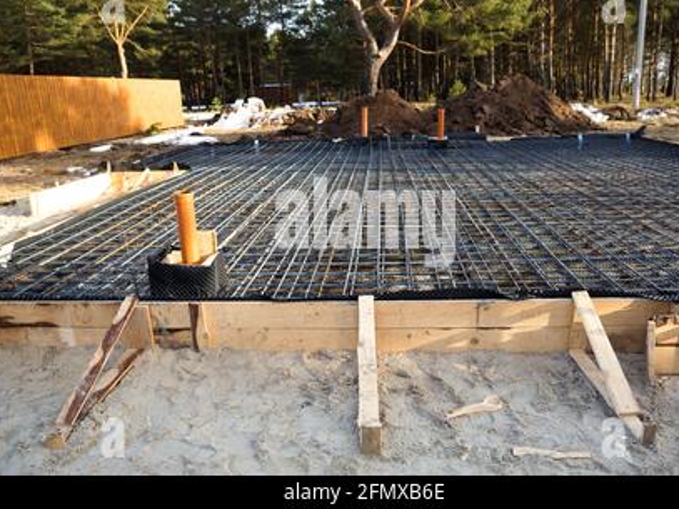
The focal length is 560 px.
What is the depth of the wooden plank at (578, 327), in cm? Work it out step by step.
Edge pixels: (575, 305), (574, 349)
Actual span: about 22.4 cm
Span in pixels = sqrt((575 - 574)^2 + (349 - 305)^2) = 44 px
Depth = focal length * actual span / span in pixels = 560 * 22.4 / 44 = 285.1 cm
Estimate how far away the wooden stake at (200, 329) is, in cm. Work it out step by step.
Edge pixels: (197, 302), (200, 350)
Actual span: about 25.3 cm
Span in pixels = sqrt((200 - 197)^2 + (350 - 302)^2) = 48 px
Depth = focal length * actual span / span in pixels = 560 * 25.3 / 48 = 295.2 cm
